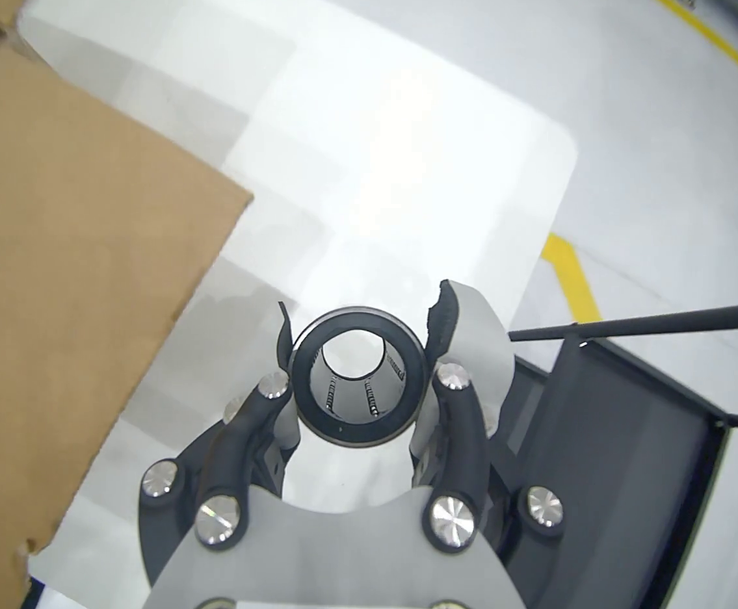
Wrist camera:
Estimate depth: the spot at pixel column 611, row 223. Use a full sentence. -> Seen from the camera, the spot at pixel column 611, row 223 lies at a depth of 109.1 cm.
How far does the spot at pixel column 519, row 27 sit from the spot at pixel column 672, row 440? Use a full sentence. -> The spot at pixel column 672, row 440 and the spot at pixel column 519, row 27 are 145.7 cm apart.
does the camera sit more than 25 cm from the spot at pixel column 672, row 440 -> Yes.
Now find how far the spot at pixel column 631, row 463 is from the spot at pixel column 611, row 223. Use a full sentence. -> The distance separating the spot at pixel column 611, row 223 and the spot at pixel column 631, row 463 is roughly 88.5 cm.
